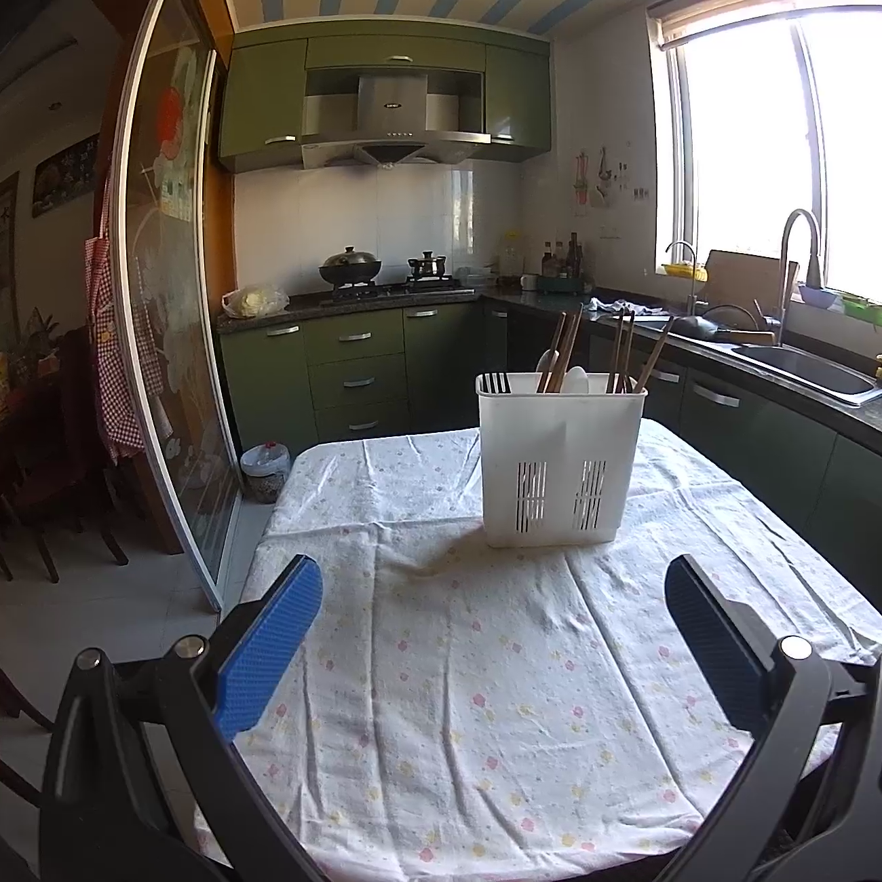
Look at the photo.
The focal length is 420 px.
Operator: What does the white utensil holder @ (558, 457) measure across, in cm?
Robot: about 13.4 centimeters
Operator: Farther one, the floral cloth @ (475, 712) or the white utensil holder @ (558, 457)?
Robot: the white utensil holder
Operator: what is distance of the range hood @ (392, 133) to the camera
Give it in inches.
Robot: about 60.2 inches
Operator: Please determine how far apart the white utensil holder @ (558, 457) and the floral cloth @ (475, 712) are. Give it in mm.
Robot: about 214 millimeters
